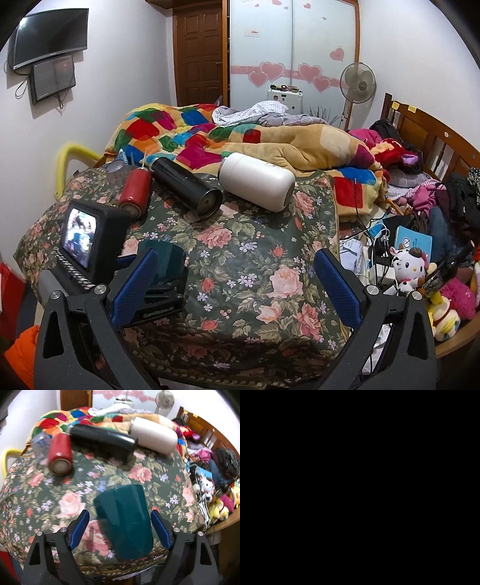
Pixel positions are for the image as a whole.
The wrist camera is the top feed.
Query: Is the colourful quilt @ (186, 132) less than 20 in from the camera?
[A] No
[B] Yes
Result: A
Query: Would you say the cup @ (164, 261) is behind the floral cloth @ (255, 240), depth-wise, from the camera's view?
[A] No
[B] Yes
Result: A
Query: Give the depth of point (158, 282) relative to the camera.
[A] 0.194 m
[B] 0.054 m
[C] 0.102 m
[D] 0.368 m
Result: A
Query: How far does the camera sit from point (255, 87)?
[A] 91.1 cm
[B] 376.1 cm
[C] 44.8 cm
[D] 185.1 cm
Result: D
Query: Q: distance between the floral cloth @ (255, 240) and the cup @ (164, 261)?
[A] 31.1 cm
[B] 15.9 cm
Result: B
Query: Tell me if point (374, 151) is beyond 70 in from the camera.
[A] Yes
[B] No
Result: B
